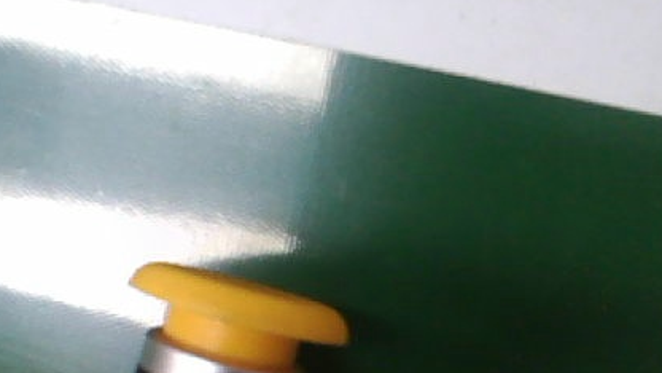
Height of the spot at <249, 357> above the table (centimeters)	2.7
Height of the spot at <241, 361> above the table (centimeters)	2.8
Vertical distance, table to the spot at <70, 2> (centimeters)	0.0
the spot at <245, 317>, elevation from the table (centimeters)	3.0
